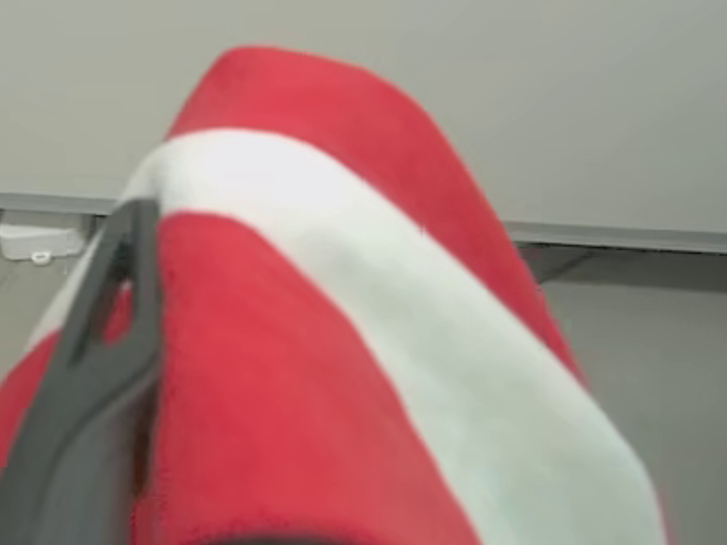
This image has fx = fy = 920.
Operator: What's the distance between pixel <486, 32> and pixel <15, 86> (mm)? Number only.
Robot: 410
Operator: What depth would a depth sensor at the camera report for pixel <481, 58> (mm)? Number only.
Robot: 695
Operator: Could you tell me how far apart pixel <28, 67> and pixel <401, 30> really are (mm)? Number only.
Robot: 327
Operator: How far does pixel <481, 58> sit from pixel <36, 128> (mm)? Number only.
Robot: 401
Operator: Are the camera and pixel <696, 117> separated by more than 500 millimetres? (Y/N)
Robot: Y
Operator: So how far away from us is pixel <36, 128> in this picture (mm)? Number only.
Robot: 795
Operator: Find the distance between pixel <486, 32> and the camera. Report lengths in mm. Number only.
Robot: 679
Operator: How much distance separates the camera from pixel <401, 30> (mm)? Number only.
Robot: 687
